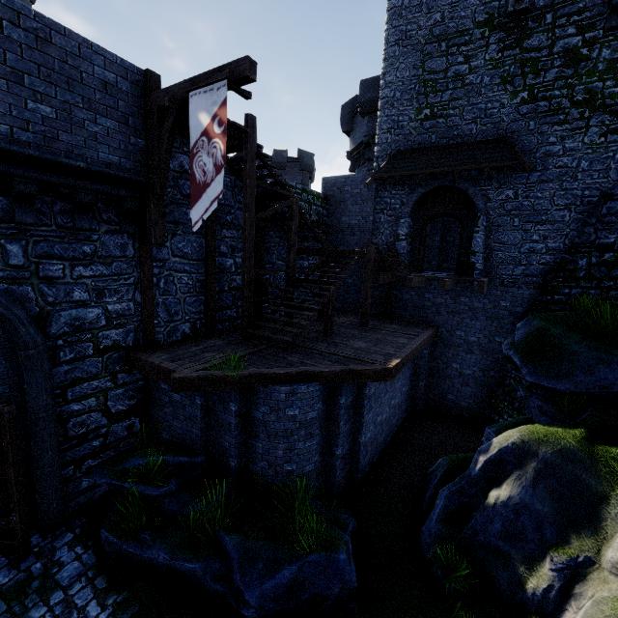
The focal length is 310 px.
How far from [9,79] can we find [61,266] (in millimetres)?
3445

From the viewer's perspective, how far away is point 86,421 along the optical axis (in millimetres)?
7758

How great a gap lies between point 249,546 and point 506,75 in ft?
56.3

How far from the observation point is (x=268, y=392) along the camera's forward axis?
24.6 ft

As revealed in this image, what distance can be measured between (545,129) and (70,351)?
55.1 feet

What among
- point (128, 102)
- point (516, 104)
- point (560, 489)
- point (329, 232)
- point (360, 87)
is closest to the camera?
point (560, 489)

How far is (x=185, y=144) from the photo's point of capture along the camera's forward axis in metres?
9.01

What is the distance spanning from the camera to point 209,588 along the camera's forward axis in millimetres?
5836

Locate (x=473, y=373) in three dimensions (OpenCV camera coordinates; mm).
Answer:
(7218, 2815, 13547)

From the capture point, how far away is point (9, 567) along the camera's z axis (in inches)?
257

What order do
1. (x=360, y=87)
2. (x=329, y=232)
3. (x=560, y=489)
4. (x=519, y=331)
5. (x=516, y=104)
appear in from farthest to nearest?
1. (x=360, y=87)
2. (x=329, y=232)
3. (x=516, y=104)
4. (x=519, y=331)
5. (x=560, y=489)

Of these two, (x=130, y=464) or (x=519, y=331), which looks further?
(x=519, y=331)

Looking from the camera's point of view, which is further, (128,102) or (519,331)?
(519,331)

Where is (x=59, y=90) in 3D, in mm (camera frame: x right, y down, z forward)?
(-4923, -4313, 6094)

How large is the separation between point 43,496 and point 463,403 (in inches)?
578

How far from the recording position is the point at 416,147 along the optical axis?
13852 millimetres

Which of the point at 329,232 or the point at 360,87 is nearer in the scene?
the point at 329,232

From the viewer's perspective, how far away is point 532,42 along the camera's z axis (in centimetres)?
1136

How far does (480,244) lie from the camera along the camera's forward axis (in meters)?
12.8

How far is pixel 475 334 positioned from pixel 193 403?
11574 mm

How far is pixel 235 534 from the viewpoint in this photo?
6242 mm

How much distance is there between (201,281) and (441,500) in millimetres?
9028

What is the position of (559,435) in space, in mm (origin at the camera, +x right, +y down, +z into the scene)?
(5417, 2745, 6680)
